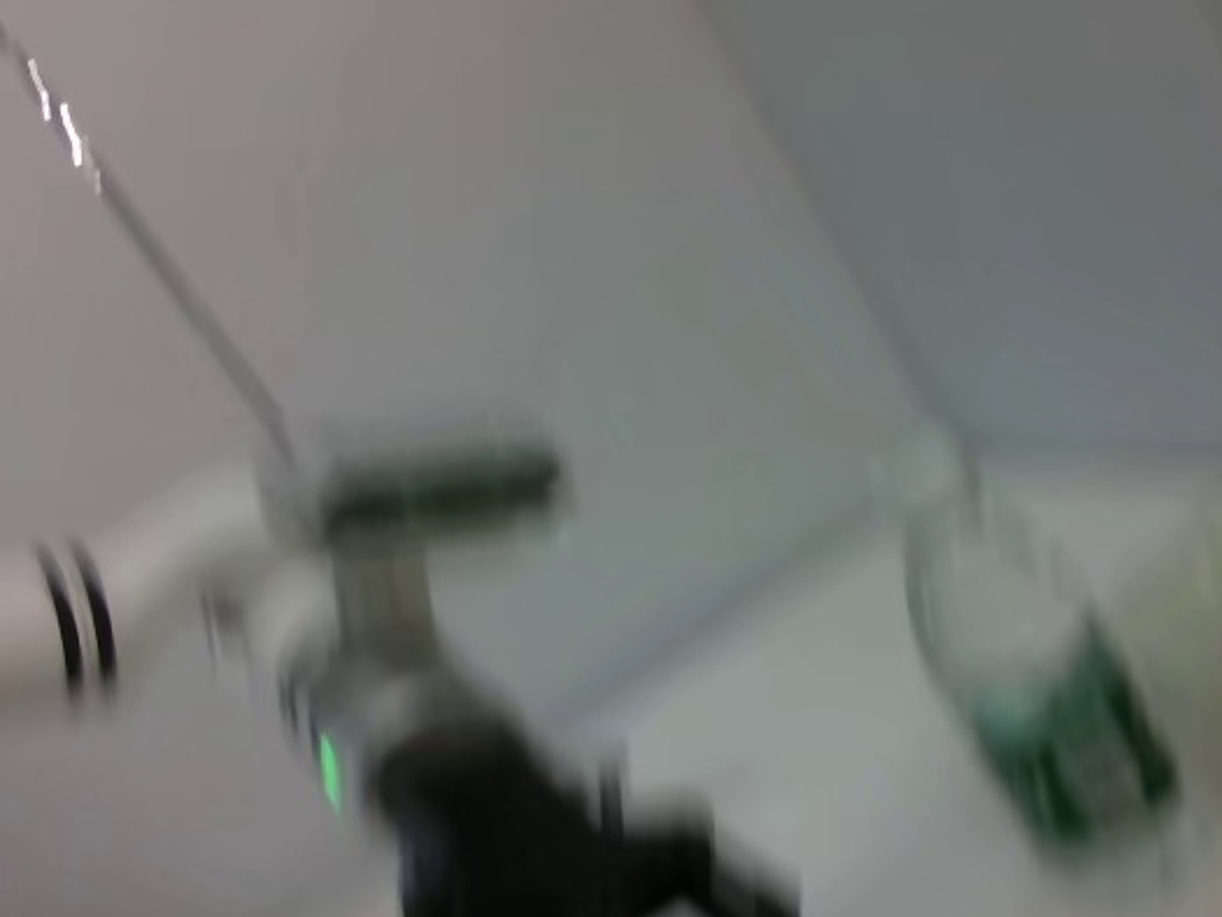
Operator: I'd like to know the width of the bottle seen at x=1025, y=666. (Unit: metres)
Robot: Just about 0.059 m.
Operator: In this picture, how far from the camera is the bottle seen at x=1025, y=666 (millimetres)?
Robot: The depth is 459 mm.
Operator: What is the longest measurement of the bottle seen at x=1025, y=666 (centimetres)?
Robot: It's 15.3 cm long.
